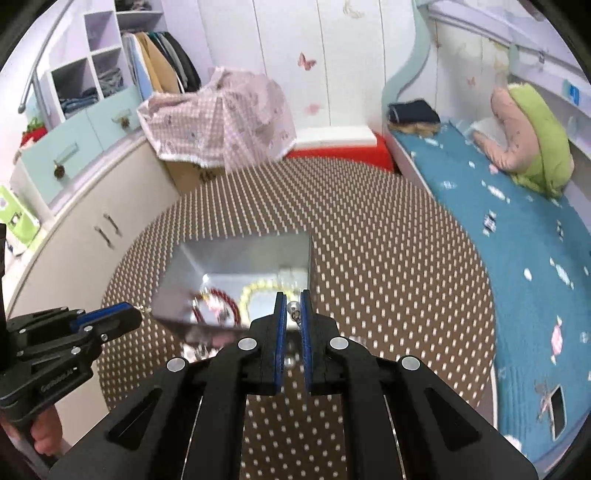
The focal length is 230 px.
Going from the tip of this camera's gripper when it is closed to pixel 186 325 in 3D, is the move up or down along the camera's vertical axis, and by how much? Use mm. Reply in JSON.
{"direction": "down", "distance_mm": 30}

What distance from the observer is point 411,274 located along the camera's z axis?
0.784 ft

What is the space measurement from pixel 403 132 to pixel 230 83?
3.699 ft

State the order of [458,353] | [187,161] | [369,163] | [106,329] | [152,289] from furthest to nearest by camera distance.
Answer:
[369,163], [187,161], [152,289], [458,353], [106,329]

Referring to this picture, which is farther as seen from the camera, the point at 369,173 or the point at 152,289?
the point at 369,173

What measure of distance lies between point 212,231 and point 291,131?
1.227 m

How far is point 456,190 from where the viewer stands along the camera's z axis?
76.2cm

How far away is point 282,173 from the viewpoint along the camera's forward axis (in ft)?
1.429

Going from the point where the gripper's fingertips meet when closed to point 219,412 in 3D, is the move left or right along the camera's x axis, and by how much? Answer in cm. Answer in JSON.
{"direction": "left", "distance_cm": 2.0}

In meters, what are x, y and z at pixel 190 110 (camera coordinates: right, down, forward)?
(-0.432, -0.585, 0.791)

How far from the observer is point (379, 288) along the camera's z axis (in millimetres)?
237

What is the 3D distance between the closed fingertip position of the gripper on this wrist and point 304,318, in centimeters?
3.0

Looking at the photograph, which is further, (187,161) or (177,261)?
(187,161)

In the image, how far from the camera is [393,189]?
0.350 meters

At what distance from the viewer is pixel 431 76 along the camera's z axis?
103.6 cm

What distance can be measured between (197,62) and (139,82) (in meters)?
0.520

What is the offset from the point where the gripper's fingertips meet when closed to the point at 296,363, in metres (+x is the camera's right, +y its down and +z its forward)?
(0.004, 0.075, 0.067)

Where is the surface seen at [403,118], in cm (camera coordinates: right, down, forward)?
(69.3, -78.6, 112.5)

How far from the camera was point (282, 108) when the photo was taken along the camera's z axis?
1269mm

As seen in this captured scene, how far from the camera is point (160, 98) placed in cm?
82.4

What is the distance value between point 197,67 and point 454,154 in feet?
5.651

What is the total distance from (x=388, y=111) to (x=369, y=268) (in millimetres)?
1449

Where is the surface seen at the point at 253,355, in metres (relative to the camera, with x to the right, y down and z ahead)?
(-0.013, 0.038, 0.073)

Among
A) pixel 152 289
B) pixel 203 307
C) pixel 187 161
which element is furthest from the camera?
pixel 187 161

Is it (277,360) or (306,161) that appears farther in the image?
(306,161)

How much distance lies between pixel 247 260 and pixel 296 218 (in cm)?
11.7

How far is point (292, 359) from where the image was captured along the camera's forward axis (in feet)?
0.653
